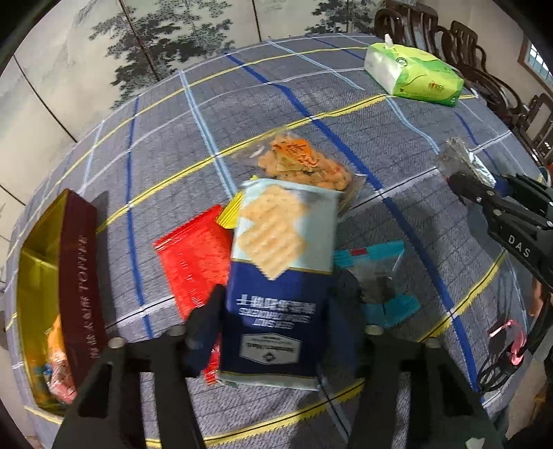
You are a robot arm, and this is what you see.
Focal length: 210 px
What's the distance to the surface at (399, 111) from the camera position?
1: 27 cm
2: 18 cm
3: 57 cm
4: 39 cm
2
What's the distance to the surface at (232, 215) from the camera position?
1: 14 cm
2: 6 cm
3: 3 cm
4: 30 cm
1
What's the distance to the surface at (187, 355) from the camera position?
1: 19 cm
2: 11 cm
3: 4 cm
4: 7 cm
4
